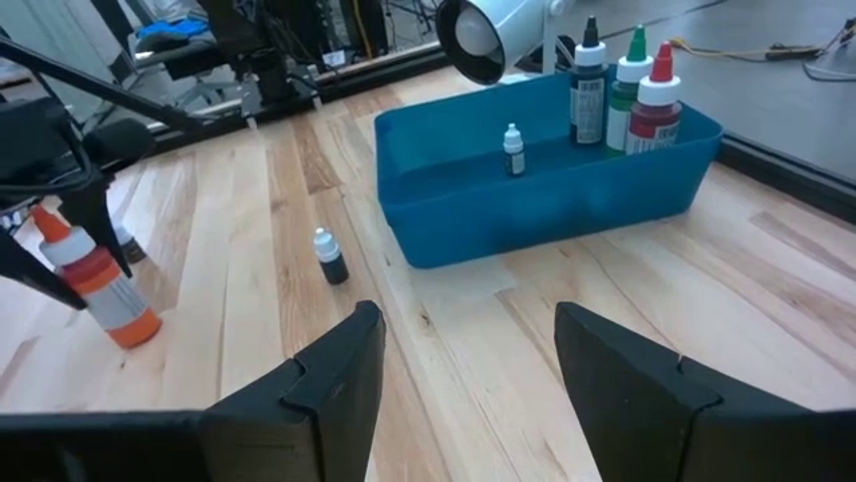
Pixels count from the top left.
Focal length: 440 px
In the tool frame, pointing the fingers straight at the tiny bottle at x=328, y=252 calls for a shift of 89 millimetres to the left and 69 millimetres down.
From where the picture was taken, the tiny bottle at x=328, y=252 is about 337 millimetres away.
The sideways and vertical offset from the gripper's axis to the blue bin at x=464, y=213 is 15 millimetres to the right and 34 millimetres down.
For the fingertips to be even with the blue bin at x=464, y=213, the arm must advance 203 millimetres.
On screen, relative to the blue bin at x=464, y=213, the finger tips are lower.
